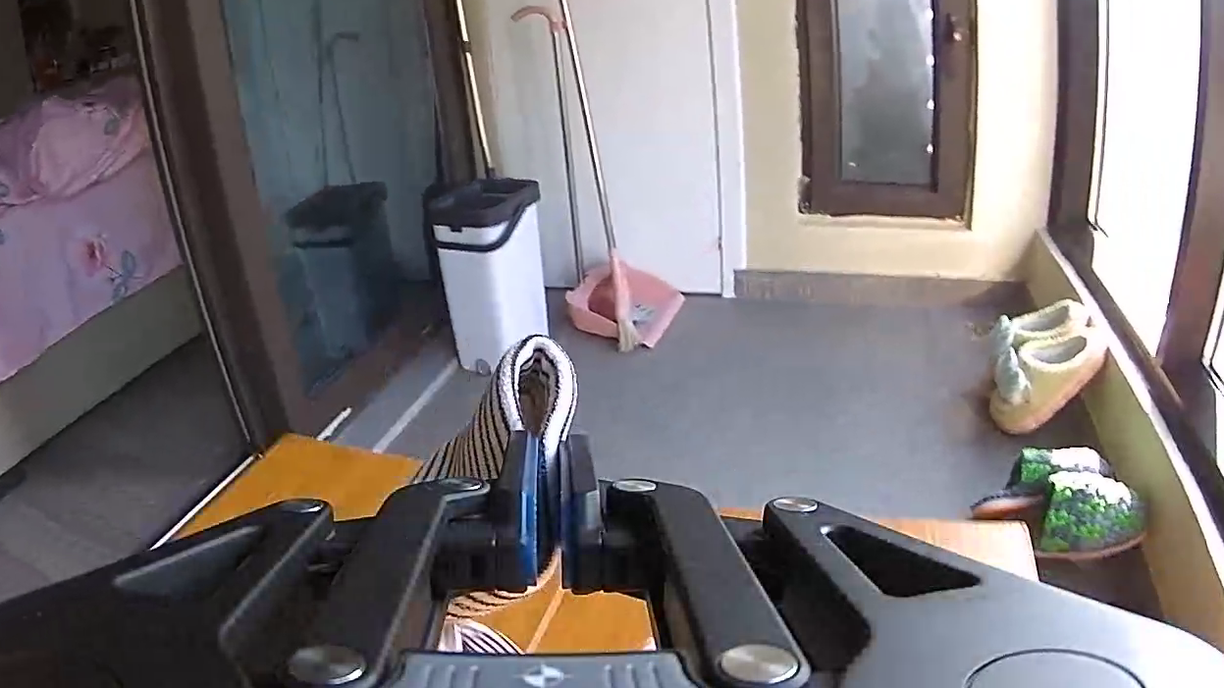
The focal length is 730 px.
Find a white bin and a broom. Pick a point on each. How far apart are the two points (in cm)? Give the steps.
White bin: pixel (489, 270), depth ≈ 150.6 cm
Broom: pixel (621, 309), depth ≈ 166.8 cm
Gap across the image ≈ 30.3 cm
Depth gap = 166.8 − 150.6 = 16.2 cm
Straight-line distance = √(gap across the image² + depth gap²) = √(30.3² + 16.2²) = 34.4 cm
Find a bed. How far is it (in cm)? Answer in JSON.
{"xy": [13, 240], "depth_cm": 123.6}
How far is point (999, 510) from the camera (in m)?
0.929
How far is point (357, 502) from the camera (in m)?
0.472
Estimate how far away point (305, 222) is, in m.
1.486
